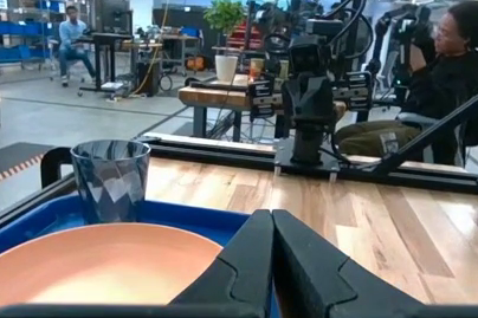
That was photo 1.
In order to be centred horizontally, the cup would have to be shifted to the right.
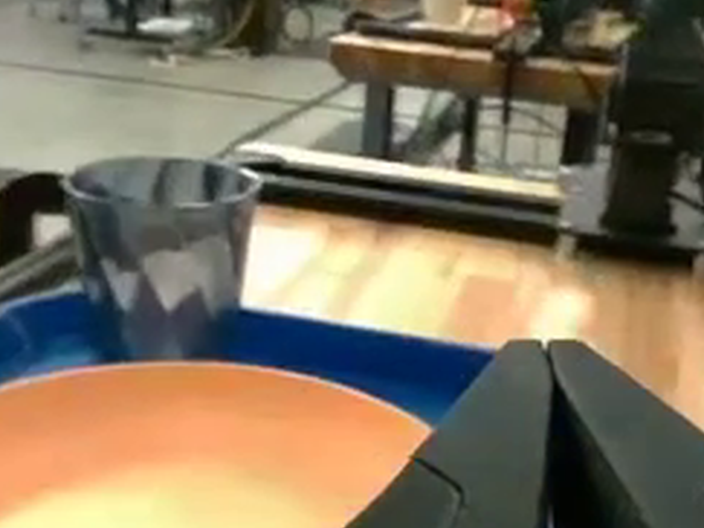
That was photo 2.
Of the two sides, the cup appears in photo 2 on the left.
